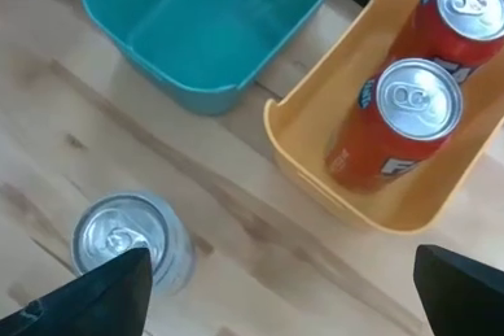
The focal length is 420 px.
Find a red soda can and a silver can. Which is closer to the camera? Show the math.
Red soda can: at (456, 29), depth ~ 27.2 cm
Silver can: at (131, 219), depth ~ 23.6 cm
Depths: 23.6 < 27.2
Closer to the camera: silver can
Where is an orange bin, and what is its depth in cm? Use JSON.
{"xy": [303, 117], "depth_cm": 38.0}
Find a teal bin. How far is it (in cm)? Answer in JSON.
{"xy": [200, 22], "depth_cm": 39.6}
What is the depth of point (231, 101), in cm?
35.3
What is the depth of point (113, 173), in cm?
36.2
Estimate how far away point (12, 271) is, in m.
0.340
